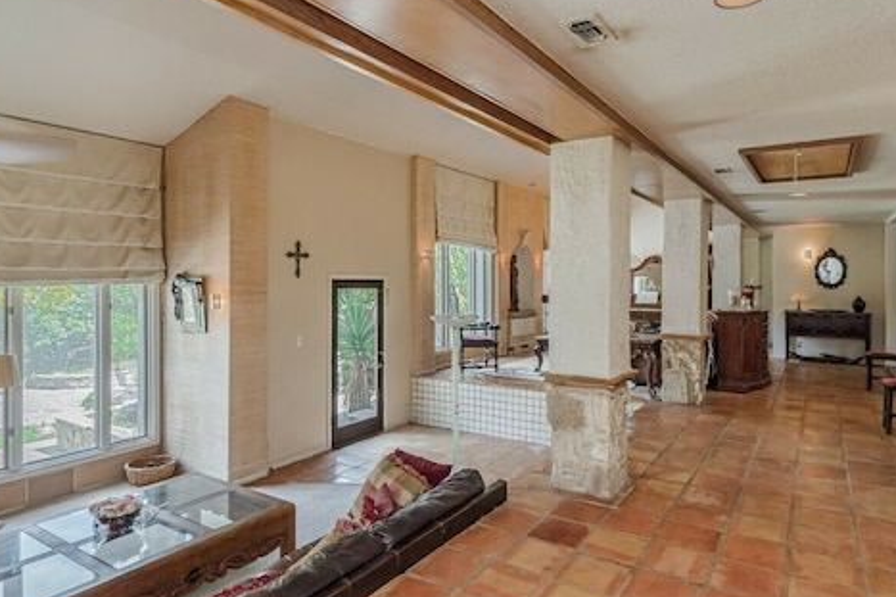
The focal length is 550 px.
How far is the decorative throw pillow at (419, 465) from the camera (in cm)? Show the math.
Endpoints: (394, 453), (452, 471)
Actual span ≈ 36.2 cm
Span in pixels = sqrt((452 - 394)^2 + (471 - 453)^2) = 61 px
Distance = focal length * actual span / span in pixels = 550 * 36.2 / 61 = 326.4 cm
